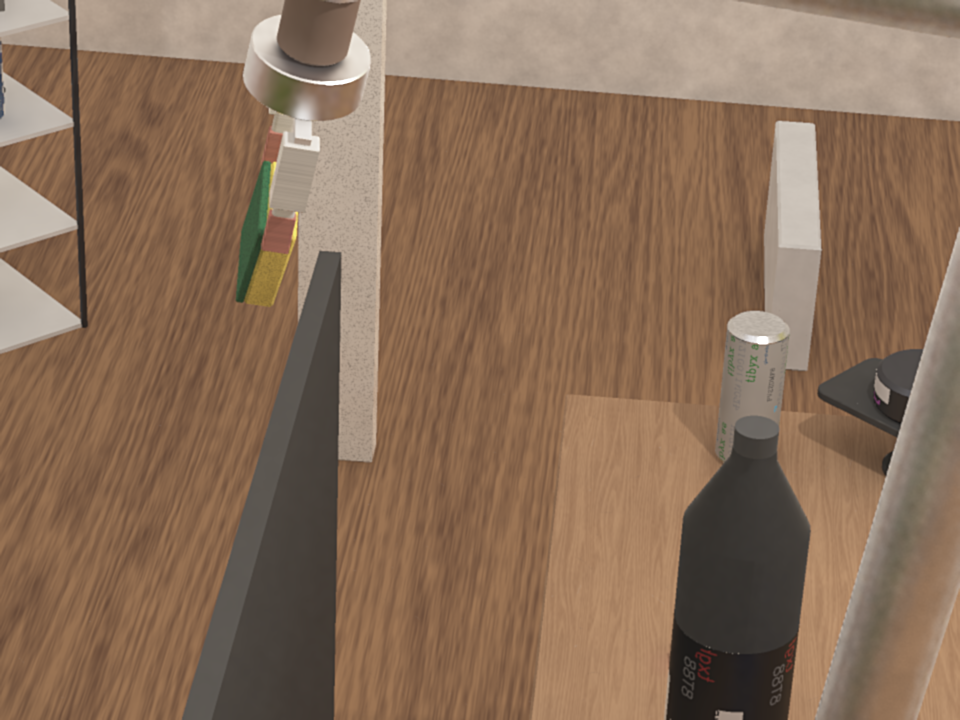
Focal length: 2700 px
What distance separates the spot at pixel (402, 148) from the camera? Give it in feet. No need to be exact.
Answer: 15 feet.
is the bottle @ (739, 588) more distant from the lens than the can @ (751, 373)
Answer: Nope.
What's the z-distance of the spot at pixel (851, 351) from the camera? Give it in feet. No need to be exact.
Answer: 13 feet.
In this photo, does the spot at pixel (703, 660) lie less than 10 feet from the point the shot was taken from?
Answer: Yep.
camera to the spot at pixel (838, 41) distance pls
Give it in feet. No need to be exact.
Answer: 15 feet.
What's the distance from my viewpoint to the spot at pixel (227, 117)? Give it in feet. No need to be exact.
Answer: 15 feet.
